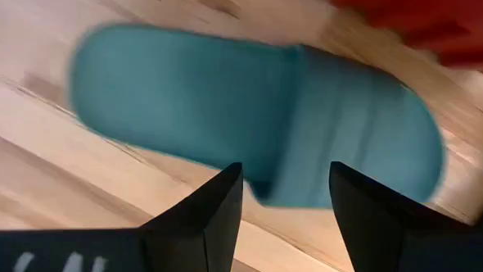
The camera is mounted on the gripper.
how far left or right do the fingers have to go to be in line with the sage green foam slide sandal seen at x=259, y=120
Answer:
1.4 cm to the left, roughly.
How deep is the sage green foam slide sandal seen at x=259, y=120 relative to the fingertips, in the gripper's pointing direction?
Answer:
Roughly 9.3 cm ahead of the tips.
